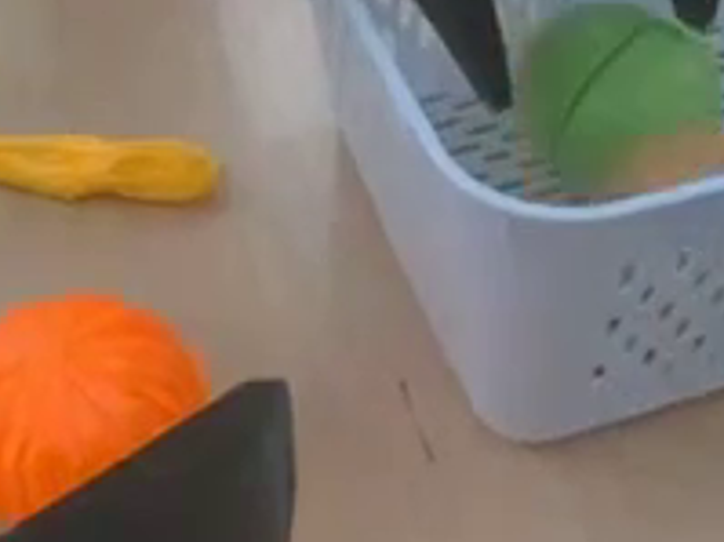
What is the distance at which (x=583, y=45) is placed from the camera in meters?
0.285

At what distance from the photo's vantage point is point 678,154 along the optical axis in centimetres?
28.2

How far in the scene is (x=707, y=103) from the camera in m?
0.281

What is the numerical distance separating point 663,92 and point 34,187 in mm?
162

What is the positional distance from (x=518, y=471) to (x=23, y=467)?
0.102m

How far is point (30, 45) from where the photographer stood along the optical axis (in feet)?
1.179

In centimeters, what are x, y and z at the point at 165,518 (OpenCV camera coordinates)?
(-1.2, 1.6, 7.8)

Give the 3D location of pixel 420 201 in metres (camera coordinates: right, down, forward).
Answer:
(0.012, -0.014, 0.241)

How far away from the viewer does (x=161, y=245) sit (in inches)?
12.02

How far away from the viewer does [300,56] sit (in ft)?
1.155

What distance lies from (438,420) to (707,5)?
0.120 metres

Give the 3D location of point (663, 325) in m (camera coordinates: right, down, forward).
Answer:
(0.060, 0.011, 0.230)

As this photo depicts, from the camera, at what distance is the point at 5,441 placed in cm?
23.2

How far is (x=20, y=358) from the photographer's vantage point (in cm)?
23.9

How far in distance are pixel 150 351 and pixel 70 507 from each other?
164mm

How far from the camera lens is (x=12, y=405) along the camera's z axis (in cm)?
23.4
